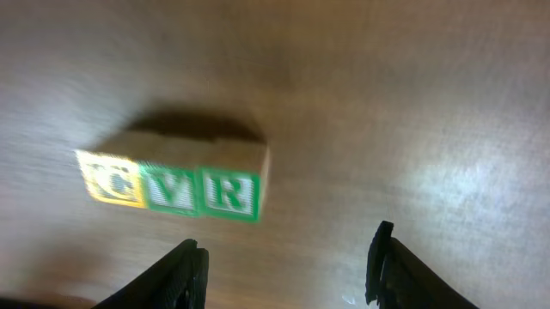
| point <116, 227> camera range | 20.7 centimetres |
| farther from camera (point <308, 29> vs point <330, 277>) | point <330, 277> |
| point <129, 127> depth estimate | 16.2 centimetres |
| nearest pick (point <202, 45>, point <327, 233>) | point <202, 45> |
